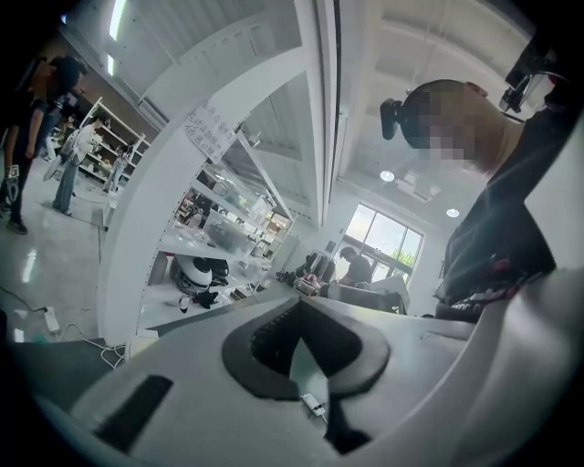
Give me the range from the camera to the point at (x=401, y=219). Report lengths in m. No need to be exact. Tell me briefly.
I'd say 5.1 m.
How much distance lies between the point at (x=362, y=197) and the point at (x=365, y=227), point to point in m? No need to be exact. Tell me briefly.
It comes to 1.3 m.
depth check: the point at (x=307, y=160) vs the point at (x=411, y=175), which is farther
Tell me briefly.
The point at (x=411, y=175) is farther.
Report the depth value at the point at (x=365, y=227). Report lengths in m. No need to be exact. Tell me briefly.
The point at (x=365, y=227) sits about 5.5 m away.
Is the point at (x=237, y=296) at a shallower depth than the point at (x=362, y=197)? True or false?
true
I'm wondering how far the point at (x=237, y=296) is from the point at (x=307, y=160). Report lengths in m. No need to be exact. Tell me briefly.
I'd say 2.5 m.
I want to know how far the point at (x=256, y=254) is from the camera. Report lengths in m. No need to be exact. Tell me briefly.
2.0 m from the camera.
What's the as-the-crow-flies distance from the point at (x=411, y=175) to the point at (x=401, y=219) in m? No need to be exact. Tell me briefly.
It comes to 2.0 m.
